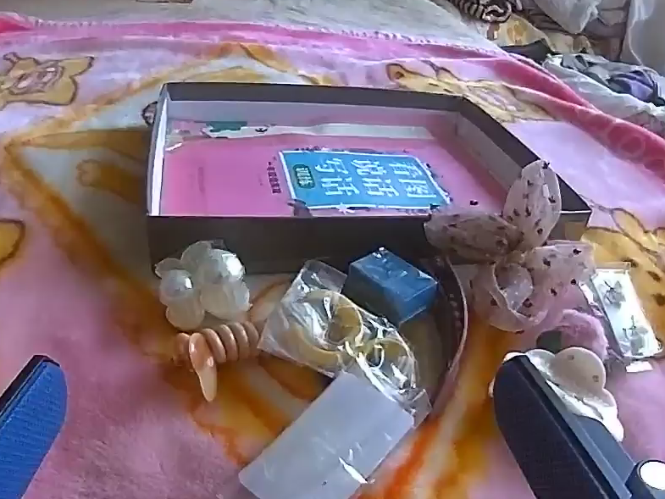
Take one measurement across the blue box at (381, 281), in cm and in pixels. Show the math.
Real size ≈ 4.6 cm
Opposite edges: (352, 264), (426, 308)
Apparent size = √((426 − 352)² + (308 − 264)²) = 86 px
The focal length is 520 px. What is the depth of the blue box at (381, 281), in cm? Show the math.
Depth = focal length × real size / apparent size = 520 × 4.6 / 86 = 27.8 cm
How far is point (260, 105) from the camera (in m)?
0.48
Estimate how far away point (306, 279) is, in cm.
25.3
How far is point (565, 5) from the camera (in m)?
1.49
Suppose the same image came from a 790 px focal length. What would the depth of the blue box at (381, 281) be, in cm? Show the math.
Depth = focal length × real size / apparent size = 790 × 4.6 / 86 = 42.3 cm
